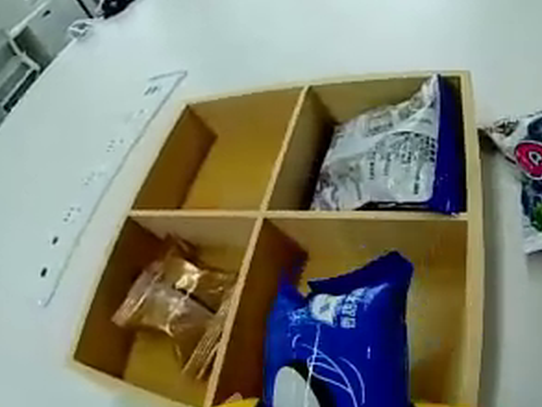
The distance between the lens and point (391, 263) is 11.4 cm.
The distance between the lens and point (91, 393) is 22.1 cm.
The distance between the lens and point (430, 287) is 17.3 cm.
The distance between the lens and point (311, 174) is 22.9 cm.
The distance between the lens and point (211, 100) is 26.9 cm.
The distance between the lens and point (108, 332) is 20.6 cm.
